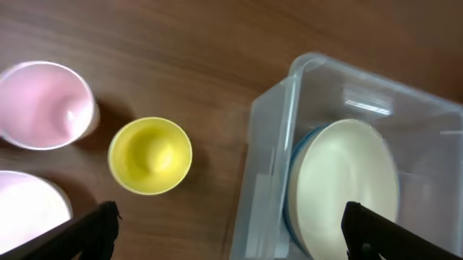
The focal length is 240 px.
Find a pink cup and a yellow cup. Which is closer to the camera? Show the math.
Pink cup: pixel (43, 105), depth ≈ 25.8 cm
Yellow cup: pixel (150, 156), depth ≈ 30.5 cm
Compare the depths: 25.8 < 30.5
Closer: pink cup
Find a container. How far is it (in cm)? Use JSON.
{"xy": [278, 144], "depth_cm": 22.5}
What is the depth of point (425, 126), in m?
0.329
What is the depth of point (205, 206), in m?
0.327
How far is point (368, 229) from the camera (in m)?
0.078
